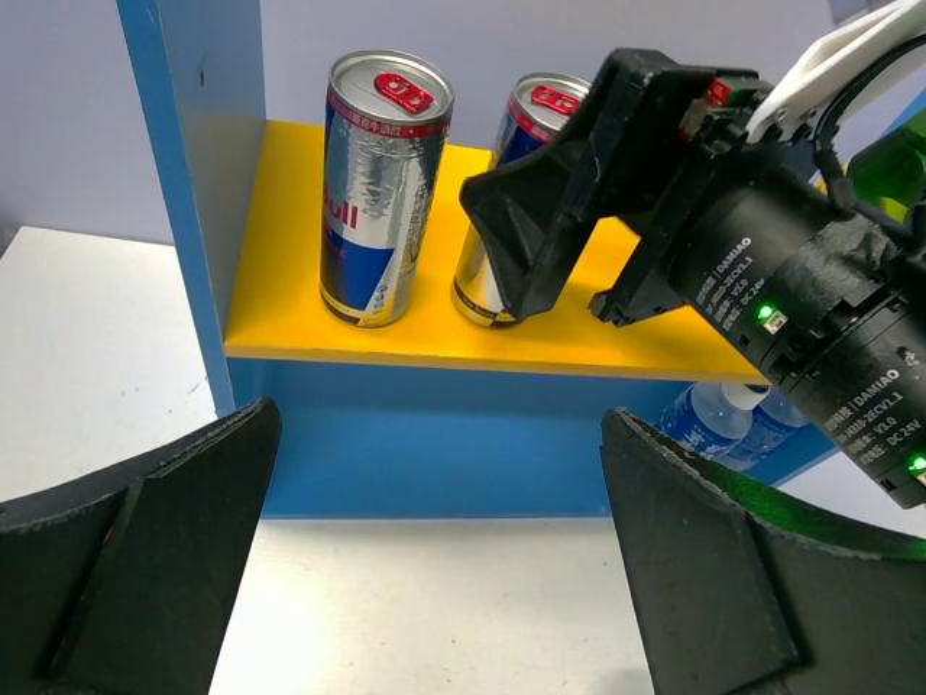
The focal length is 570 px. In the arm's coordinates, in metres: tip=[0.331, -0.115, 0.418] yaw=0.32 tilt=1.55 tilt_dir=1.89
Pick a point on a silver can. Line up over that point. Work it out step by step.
Silver can: at (391, 100)
Where the gripper would land: (332, 667)
Gap right in the image ≈ -0.026 m, ignoring height (the point only appears right of the landing spot because of the viewpoint)
Gap up in the image ≈ 0.139 m
Image right, in the arm's axes = (cos(yaw), sin(yaw)) = (cos(0.32), sin(0.32)) = (0.949, 0.315)
Image up, in the arm's axes = (-sin(yaw), cos(yaw)) = (-0.315, 0.949)
Move = gap right × image right + gap up × image up = -0.026 × (0.949, 0.315) + 0.139 × (-0.315, 0.949) = (-0.068, 0.124) m
Target = tip + move = (0.331, -0.115) + (-0.068, 0.124) = (0.263, 0.009) m
Distance to move = √((-0.068)² + 0.124²) = 0.141 m
Already lined up (within 0.02 m)? 0.141 ≥ 0.02, so no
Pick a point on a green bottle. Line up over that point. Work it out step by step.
Green bottle: at (889, 170)
Where the gripper would land: (332, 667)
Gap right in the image ≈ 0.232 m
Gap up in the image ≈ 0.181 m
Image right, in the arm's axes = (cos(yaw), sin(yaw)) = (cos(0.32), sin(0.32)) = (0.949, 0.315)
Image up, in the arm's axes = (-sin(yaw), cos(yaw)) = (-0.315, 0.949)
Move = gap right × image right + gap up × image up = 0.232 × (0.949, 0.315) + 0.181 × (-0.315, 0.949) = (0.163, 0.245) m
Target = tip + move = (0.331, -0.115) + (0.163, 0.245) = (0.494, 0.130) m
Distance to move = √(0.163² + 0.245²) = 0.294 m
Already lined up (within 0.02 m)? 0.294 ≥ 0.02, so no
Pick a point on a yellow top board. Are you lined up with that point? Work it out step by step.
Yellow top board: at (281, 319)
Where the gripper would land: (332, 667)
Gap right in the image ≈ -0.066 m
Gap up in the image ≈ 0.126 m
Image right, in the arm's axes = (cos(yaw), sin(yaw)) = (cos(0.32), sin(0.32)) = (0.949, 0.315)
Image up, in the arm's axes = (-sin(yaw), cos(yaw)) = (-0.315, 0.949)
Move = gap right × image right + gap up × image up = -0.066 × (0.949, 0.315) + 0.126 × (-0.315, 0.949) = (-0.102, 0.099) m
Target = tip + move = (0.331, -0.115) + (-0.102, 0.099) = (0.229, -0.016) m
Distance to move = √((-0.102)² + 0.099²) = 0.142 m
Lined up (within 0.02 m)? 0.142 ≥ 0.02, so no
